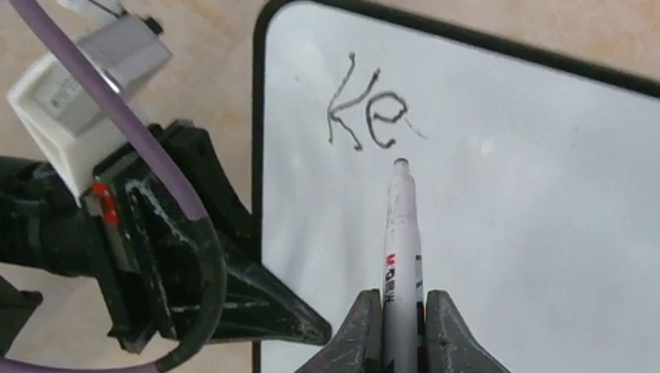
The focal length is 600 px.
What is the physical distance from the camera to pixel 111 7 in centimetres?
28.0

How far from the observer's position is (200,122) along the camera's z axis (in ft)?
1.58

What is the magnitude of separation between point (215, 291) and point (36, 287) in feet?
0.86

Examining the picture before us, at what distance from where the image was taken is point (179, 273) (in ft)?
0.99

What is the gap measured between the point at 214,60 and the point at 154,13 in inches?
2.70

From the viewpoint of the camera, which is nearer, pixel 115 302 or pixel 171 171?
pixel 171 171

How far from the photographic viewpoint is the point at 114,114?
22.0 centimetres

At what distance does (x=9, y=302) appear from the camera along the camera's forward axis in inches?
13.15

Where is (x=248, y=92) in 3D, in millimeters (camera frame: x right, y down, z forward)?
(-59, -71, 478)

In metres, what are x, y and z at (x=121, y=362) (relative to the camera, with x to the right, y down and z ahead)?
(-0.147, 0.127, 0.450)

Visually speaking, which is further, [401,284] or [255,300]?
[255,300]

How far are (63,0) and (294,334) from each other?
18.2 cm

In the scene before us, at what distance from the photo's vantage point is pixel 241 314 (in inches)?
12.27

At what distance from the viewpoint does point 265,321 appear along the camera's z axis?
1.019 ft

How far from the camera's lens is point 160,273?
0.977 feet

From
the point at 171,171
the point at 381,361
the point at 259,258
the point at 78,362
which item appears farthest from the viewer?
the point at 78,362

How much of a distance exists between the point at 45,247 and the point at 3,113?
0.858ft

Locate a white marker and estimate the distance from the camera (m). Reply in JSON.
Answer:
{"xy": [400, 230], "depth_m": 0.159}
